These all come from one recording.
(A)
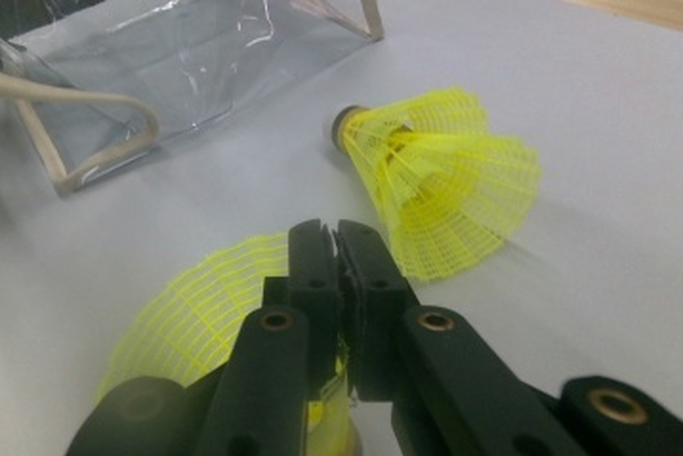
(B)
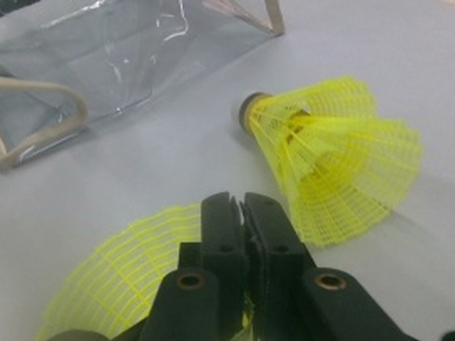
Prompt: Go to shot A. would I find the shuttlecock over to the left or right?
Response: right

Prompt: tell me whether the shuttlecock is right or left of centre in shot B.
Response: right

